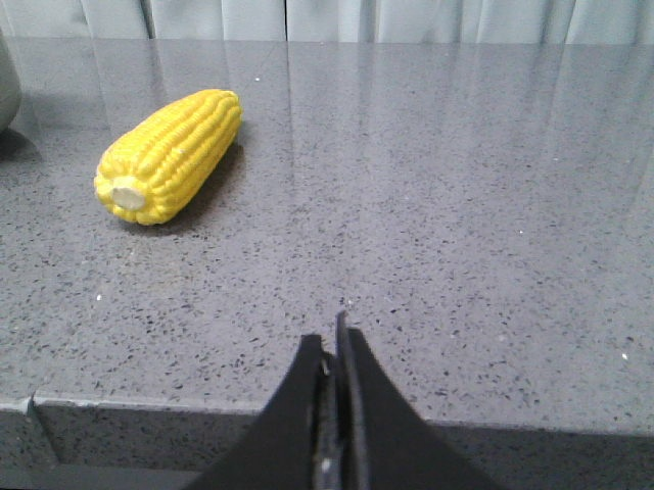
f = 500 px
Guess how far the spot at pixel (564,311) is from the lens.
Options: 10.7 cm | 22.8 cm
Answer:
22.8 cm
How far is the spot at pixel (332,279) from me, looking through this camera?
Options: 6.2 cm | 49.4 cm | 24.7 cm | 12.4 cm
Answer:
24.7 cm
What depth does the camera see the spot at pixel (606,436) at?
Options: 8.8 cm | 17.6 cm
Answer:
17.6 cm
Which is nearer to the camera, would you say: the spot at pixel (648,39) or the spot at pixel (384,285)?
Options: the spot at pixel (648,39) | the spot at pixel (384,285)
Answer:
the spot at pixel (384,285)
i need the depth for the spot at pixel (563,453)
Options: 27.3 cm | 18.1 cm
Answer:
18.1 cm
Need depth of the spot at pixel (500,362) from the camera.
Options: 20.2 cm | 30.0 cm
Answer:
20.2 cm
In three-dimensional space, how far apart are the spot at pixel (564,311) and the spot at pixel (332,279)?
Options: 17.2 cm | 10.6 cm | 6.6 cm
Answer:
10.6 cm
